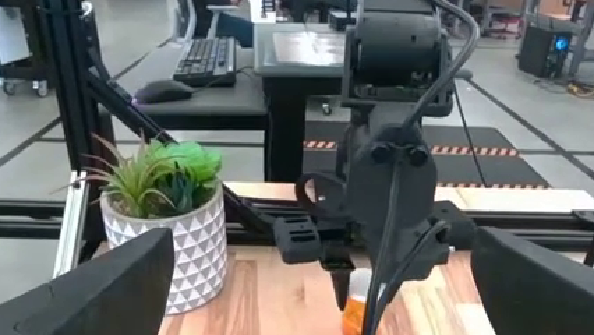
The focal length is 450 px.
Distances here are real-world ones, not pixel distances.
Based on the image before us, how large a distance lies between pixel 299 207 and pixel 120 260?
0.59 meters

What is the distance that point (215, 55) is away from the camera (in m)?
1.19

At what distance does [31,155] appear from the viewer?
271.2cm

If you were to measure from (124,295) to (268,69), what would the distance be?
2.828 feet

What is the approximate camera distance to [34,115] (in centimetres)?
335.4

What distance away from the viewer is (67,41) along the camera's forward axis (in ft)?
1.62

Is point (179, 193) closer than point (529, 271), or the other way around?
point (529, 271)

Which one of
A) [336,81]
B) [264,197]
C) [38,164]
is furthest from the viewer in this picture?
[38,164]

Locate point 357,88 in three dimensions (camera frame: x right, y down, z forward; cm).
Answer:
(4.6, -6.0, 34.5)

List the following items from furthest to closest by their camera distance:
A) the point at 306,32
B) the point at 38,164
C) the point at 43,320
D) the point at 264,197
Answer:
1. the point at 38,164
2. the point at 306,32
3. the point at 264,197
4. the point at 43,320

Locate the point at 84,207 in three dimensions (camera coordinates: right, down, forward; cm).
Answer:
(-26.7, 5.0, 55.5)

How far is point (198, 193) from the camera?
0.48 m

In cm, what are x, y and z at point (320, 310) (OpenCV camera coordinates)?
(2.6, 16.2, 51.3)

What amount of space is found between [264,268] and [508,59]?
536.3 cm

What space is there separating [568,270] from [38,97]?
431.7 centimetres

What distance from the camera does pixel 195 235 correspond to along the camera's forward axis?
0.46 metres

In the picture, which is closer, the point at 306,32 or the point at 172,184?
the point at 172,184

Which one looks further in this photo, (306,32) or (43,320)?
(306,32)

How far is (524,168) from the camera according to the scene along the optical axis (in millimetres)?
2741

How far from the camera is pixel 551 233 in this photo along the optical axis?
2.087 feet

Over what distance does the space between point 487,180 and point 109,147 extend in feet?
7.97

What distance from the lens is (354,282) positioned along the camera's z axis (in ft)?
1.48

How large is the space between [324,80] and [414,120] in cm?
63.5
